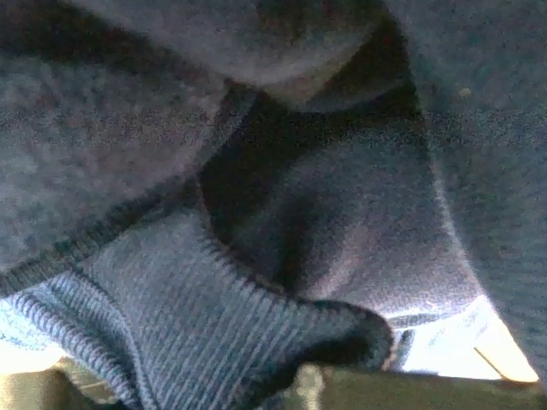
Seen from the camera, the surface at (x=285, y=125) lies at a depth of 8.4 cm.
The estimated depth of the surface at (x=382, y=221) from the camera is 8.6 cm.
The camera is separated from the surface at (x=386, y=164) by 8.6 cm.
